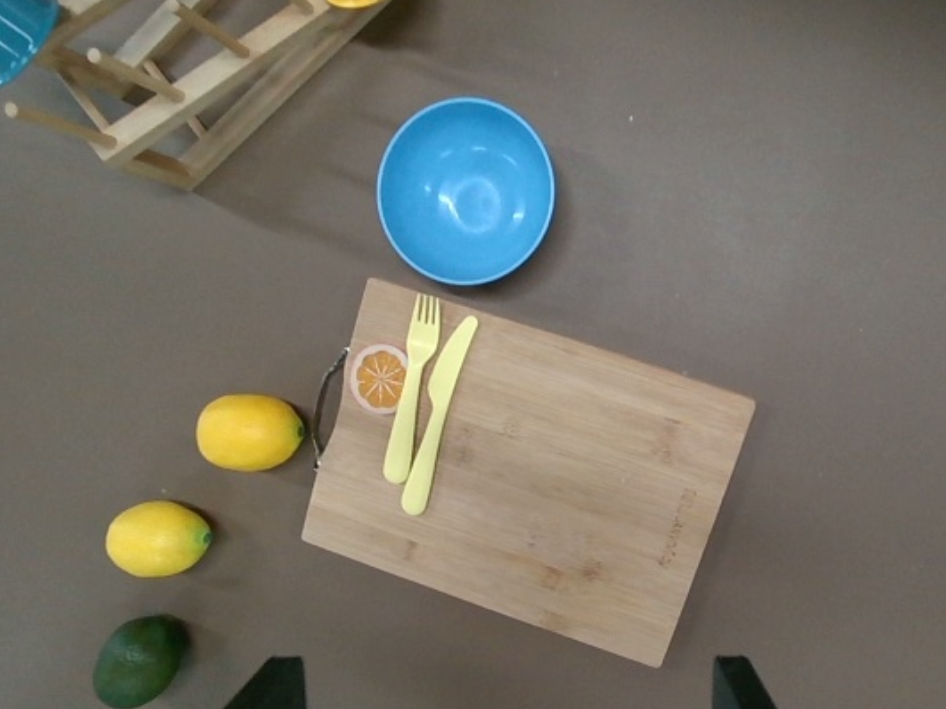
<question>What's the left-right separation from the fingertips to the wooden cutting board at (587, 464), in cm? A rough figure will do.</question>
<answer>For the wooden cutting board at (587, 464): 4 cm to the right.</answer>
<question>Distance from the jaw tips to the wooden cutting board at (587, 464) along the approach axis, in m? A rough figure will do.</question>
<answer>0.40 m in the pointing direction.</answer>
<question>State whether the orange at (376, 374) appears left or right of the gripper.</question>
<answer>I'm going with left.</answer>
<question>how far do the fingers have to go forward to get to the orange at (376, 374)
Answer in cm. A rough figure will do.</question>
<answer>The orange at (376, 374) is 42 cm ahead.</answer>
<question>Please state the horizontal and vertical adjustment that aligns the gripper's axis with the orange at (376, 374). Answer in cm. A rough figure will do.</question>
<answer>To line the gripper up with the orange at (376, 374) in its own frame, it should move 14 cm to the left and 6 cm up.</answer>
